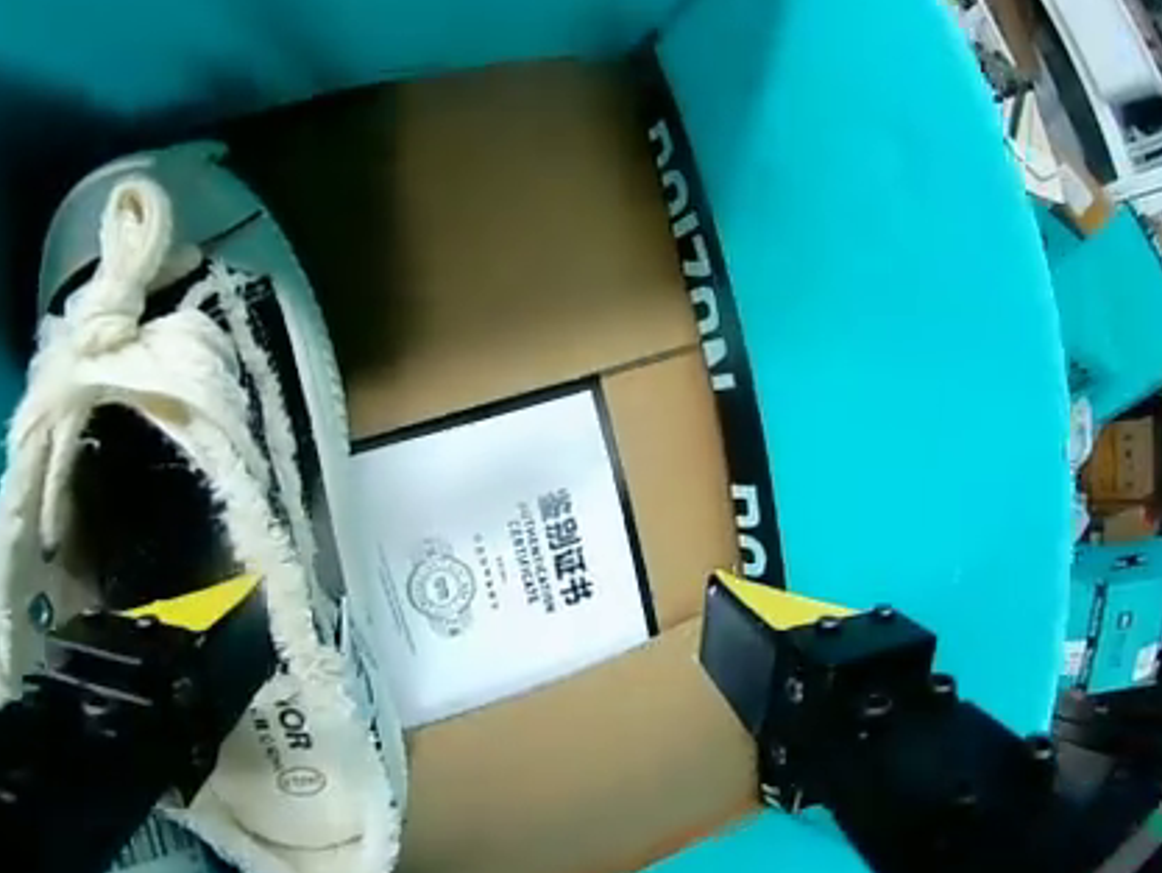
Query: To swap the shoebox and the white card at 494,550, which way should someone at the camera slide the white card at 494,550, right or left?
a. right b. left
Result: a. right
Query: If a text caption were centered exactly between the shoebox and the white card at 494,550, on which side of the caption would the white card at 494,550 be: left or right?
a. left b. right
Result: a. left
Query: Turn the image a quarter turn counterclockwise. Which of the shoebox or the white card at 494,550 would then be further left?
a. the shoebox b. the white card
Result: a. the shoebox
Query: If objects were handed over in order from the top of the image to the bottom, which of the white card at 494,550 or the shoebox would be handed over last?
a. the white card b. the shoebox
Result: a. the white card
